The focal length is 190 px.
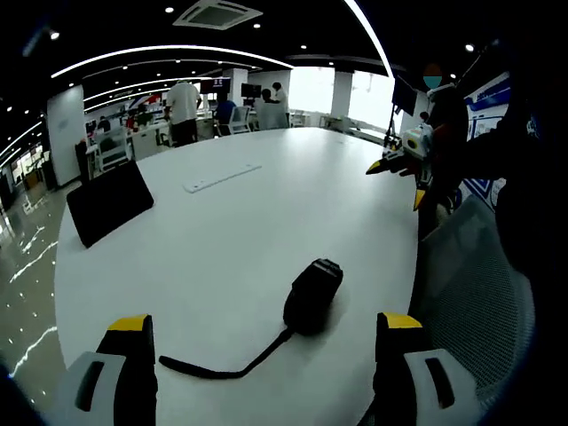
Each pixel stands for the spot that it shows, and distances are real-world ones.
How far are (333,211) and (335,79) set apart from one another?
20.055ft

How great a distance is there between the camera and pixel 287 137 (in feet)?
3.550

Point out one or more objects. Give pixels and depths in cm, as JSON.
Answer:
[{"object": "tape measure", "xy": [313, 294], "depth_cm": 19.1}]

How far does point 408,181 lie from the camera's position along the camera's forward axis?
66.4 cm

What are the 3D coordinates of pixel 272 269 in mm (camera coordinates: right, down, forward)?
(-3, 73, 302)

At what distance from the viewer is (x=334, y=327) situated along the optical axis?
221 millimetres

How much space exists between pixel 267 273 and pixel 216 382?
0.603 ft

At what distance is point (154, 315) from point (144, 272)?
0.093 m

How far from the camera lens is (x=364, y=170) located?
27.26 inches

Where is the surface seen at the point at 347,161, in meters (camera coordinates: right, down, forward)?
(0.325, -0.280, 0.763)

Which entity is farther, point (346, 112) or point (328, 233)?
point (346, 112)

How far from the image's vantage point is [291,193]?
497 millimetres

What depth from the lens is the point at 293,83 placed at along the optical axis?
5.103 m

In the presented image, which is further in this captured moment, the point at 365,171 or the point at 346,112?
the point at 346,112

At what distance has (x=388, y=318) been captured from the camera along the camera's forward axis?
0.085 m

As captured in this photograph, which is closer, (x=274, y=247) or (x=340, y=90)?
(x=274, y=247)

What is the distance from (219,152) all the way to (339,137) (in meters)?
0.924

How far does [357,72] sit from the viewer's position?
3803 mm
